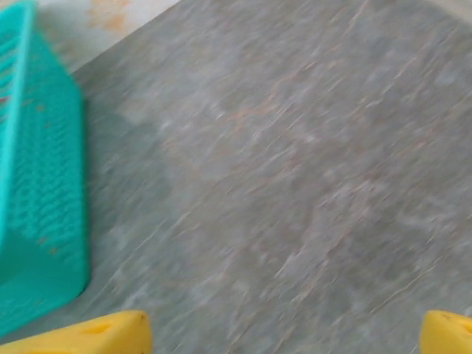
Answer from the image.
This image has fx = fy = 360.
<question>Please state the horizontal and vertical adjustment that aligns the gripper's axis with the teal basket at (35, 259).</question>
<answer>Left 16.8 centimeters, down 7.4 centimeters.</answer>
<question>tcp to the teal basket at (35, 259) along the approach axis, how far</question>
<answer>12.9 centimeters.</answer>
